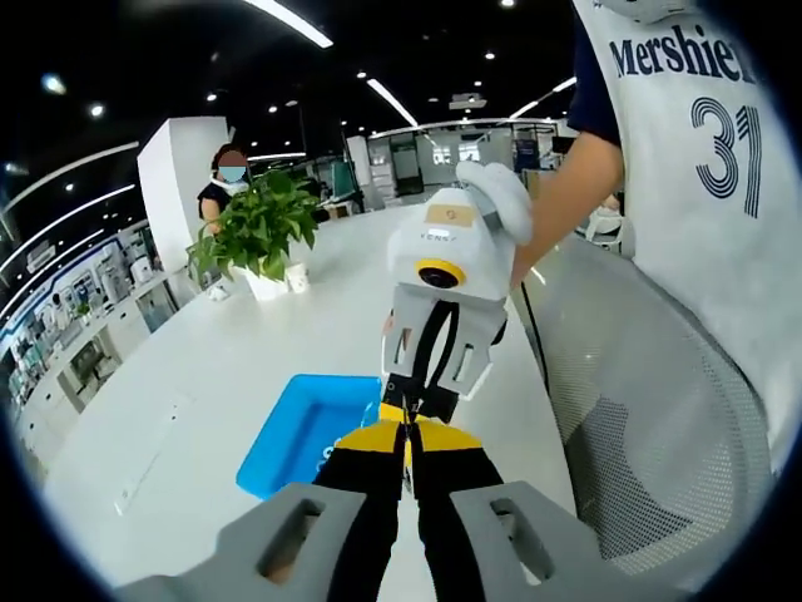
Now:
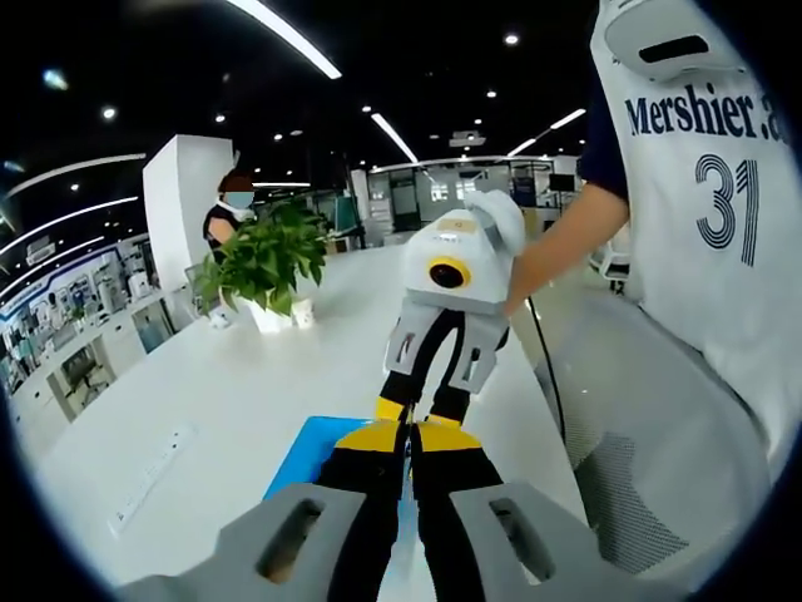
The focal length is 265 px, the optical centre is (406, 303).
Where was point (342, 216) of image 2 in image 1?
[339, 182]
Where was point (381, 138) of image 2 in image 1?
[379, 103]
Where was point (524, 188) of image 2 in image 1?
[527, 151]
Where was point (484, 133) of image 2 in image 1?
[484, 95]
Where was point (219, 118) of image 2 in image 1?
[211, 97]
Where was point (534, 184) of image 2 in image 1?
[537, 147]
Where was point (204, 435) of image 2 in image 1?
[202, 403]
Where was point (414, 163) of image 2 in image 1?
[414, 127]
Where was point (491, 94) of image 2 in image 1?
[490, 56]
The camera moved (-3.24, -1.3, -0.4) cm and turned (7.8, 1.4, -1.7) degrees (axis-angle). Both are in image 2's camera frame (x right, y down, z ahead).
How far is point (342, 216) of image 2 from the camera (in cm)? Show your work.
In image 1: (339, 182)
Lens distortion: too large to triangulate
Estimated depth: about 174.3 cm
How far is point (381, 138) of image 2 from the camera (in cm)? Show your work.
In image 1: (379, 103)
Lens distortion: too large to triangulate
Estimated depth: about 426.2 cm
